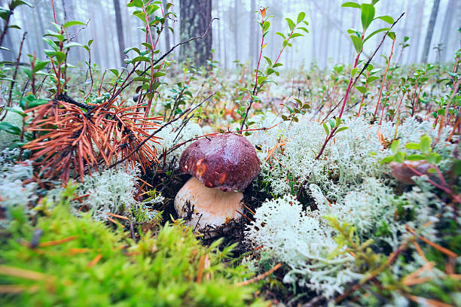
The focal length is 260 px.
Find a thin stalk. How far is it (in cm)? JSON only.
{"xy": [256, 80], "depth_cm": 27.6}
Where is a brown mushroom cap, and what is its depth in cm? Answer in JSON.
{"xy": [221, 162], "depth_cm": 22.0}
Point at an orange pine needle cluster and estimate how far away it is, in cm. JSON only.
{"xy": [89, 138], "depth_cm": 19.8}
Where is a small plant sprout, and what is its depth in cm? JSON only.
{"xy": [270, 65], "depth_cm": 27.3}
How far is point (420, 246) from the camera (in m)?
0.153
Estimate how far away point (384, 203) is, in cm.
17.8
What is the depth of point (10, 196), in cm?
15.0
